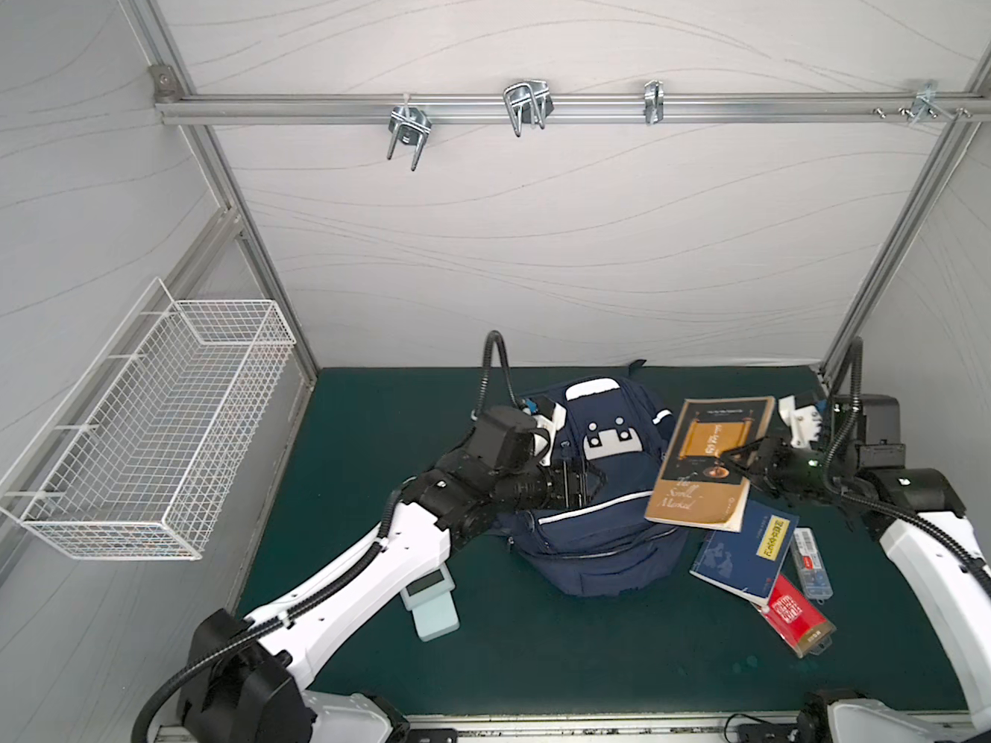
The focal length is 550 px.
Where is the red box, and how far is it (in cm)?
(798, 621), 87.2 cm
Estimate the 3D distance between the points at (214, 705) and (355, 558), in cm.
14.9
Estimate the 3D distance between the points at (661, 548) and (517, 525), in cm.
25.0
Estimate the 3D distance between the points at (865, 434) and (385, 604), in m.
0.52
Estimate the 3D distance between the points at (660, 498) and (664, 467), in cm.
5.3
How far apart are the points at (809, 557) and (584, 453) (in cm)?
43.0
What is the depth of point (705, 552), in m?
0.95
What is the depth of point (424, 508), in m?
0.54
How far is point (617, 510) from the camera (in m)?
0.94
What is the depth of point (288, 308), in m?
1.12
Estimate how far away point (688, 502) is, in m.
0.76
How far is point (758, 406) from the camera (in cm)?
77.0
